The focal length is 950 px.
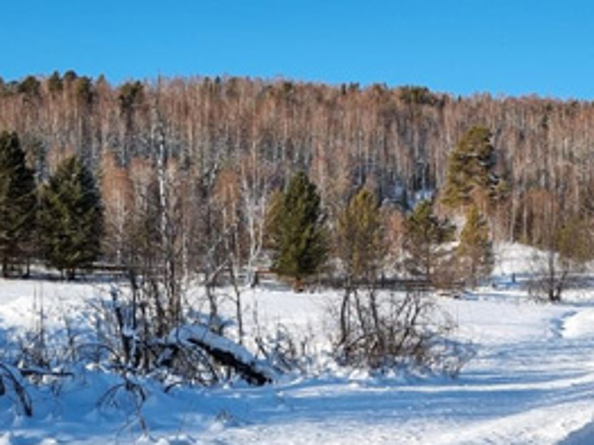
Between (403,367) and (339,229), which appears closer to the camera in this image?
(403,367)

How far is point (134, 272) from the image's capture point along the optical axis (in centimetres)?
1503

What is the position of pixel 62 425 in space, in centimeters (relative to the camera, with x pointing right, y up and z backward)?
(-254, -223, -1048)

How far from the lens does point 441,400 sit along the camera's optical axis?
13.9m

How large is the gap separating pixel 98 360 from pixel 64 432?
3.91m

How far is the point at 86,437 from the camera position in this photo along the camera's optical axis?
33.2ft

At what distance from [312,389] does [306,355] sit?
134 inches

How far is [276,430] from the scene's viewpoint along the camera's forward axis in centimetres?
1087

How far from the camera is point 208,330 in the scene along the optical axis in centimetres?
1460

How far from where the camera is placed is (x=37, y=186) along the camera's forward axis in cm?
5895

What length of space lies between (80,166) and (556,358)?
37.5 metres

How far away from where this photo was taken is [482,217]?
7306cm

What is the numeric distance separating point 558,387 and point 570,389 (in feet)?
1.77

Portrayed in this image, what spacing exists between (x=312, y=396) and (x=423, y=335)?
202 inches

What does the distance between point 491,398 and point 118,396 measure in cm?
591

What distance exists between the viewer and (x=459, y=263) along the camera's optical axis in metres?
48.3

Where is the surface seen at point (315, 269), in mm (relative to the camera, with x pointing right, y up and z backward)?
(1116, -2816, -55229)

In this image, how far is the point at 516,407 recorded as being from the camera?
13383mm

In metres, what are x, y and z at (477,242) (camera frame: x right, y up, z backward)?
(12.03, -1.38, -62.28)

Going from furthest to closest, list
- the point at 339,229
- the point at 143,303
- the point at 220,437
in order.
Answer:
the point at 339,229 → the point at 143,303 → the point at 220,437

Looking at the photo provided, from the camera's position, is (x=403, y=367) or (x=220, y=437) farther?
(x=403, y=367)

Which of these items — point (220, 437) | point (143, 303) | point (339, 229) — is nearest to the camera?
point (220, 437)

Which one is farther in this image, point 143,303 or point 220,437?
point 143,303
